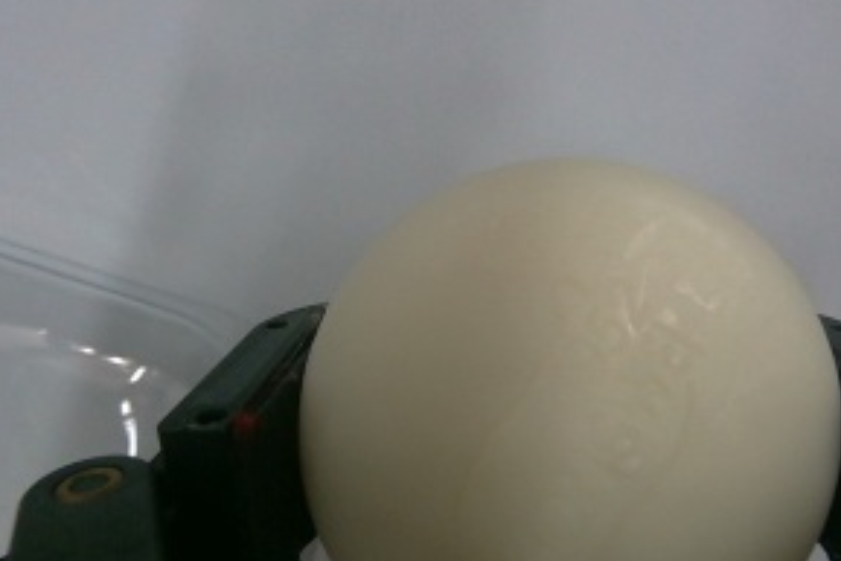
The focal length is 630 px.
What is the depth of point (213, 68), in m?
0.128
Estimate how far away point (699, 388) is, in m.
0.067
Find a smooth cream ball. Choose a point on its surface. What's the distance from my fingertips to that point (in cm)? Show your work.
Where the fingertips would meet: pixel (545, 370), depth ≈ 11.4 cm
Smooth cream ball: pixel (571, 382), depth ≈ 6.6 cm
Forward = object depth − fingertip depth = 6.6 − 11.4 = -4.8 cm
Right of the fingertips ≈ -0.1 cm
Down from the fingertips ≈ -0.2 cm
Distance = √(forward² + right² + down²) = √((-4.8)² + (-0.1)² + (-0.2)²) = 4.8 cm
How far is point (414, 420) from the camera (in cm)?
6.8
